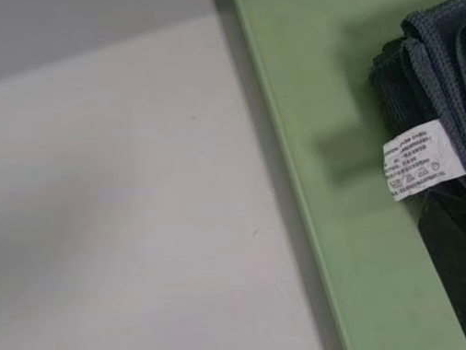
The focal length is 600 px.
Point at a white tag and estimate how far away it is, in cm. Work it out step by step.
Pixel: (425, 163)
Endpoints: (384, 173), (451, 146)
Span in the image = √((451 − 384)² + (173 − 146)²) = 72 px
True span ≈ 3.0 cm
Distance = focal length × true span ÷ span in the image = 600 × 3.0 ÷ 72 = 25.0 cm
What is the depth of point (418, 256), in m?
0.271
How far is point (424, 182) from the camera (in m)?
0.240
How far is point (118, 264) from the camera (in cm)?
27.8
